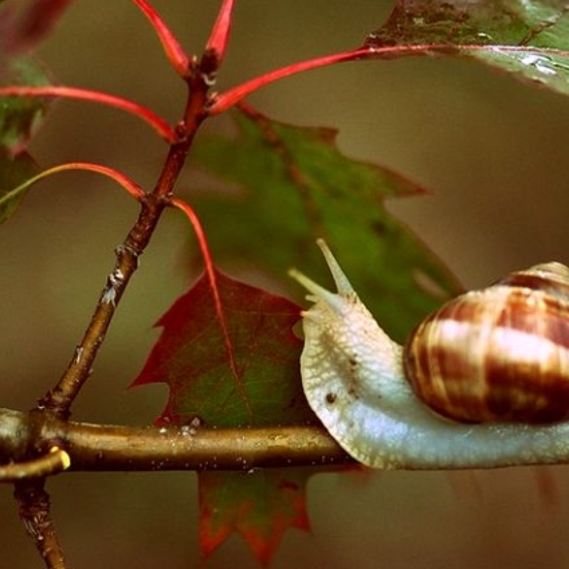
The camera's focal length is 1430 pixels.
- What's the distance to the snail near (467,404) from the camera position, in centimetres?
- Close to 26.6cm.
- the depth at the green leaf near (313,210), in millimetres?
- Around 299mm.
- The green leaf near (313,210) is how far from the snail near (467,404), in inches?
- Roughly 2.3in.
